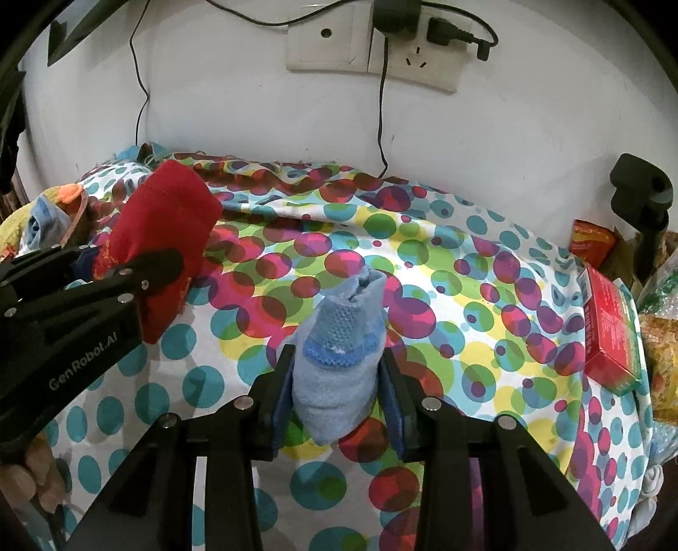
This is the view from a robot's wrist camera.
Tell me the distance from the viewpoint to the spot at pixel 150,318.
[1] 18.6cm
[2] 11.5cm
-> 2
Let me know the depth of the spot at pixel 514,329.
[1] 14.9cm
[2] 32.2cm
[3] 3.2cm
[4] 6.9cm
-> 1
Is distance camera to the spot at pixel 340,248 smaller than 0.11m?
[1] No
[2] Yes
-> 1
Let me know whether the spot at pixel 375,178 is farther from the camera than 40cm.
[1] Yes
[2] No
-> 2
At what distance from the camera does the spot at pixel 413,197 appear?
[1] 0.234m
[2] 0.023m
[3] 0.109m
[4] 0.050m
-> 1
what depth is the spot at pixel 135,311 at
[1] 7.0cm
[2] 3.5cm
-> 1
